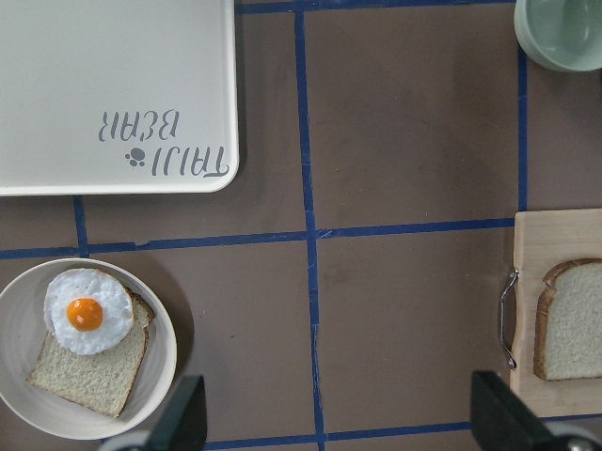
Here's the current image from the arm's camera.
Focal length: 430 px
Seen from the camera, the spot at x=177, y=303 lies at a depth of 0.478 metres.
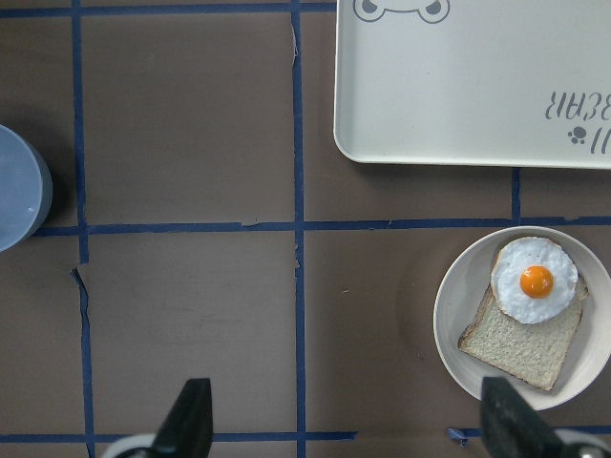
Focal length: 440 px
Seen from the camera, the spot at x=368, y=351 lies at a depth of 0.497 metres.
